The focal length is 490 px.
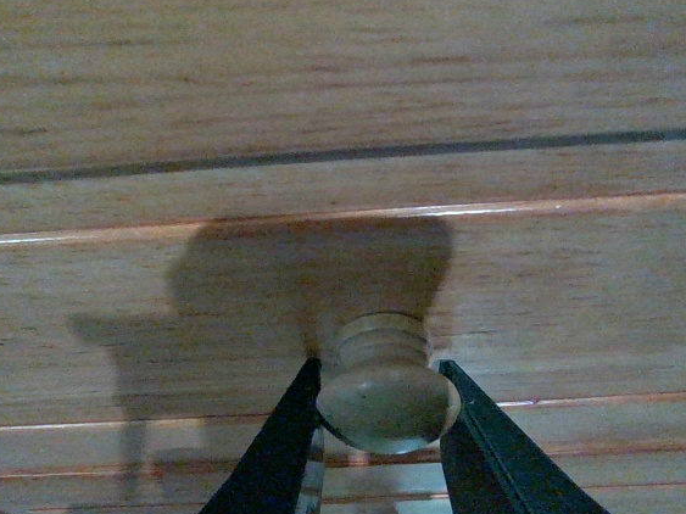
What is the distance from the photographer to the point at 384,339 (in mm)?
81

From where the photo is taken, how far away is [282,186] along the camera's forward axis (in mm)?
62

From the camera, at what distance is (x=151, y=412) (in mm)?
113

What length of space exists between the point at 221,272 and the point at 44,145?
28 millimetres

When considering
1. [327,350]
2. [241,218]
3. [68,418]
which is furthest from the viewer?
[68,418]

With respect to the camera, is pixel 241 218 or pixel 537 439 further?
pixel 537 439

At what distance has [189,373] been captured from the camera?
9.8 centimetres

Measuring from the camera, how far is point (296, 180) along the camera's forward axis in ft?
0.201

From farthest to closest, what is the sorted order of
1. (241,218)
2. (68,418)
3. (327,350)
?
(68,418)
(327,350)
(241,218)

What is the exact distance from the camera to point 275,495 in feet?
0.205

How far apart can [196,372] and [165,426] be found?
0.111ft

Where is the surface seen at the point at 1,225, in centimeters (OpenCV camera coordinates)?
(-4.6, -0.4, 6.4)

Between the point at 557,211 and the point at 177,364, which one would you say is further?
the point at 177,364

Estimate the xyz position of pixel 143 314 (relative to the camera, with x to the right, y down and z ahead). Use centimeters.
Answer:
(-3.3, 1.0, 8.0)

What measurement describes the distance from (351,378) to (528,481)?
0.095 ft

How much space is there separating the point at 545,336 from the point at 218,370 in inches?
2.50

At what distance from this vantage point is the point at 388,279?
7.5 centimetres

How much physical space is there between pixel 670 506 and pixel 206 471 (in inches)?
7.45

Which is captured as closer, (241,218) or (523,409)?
(241,218)

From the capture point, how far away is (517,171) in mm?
61

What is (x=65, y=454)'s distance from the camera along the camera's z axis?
5.26 inches

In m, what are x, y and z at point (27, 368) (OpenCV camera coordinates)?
(-0.062, 0.022, 0.093)

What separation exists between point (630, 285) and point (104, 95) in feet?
0.261
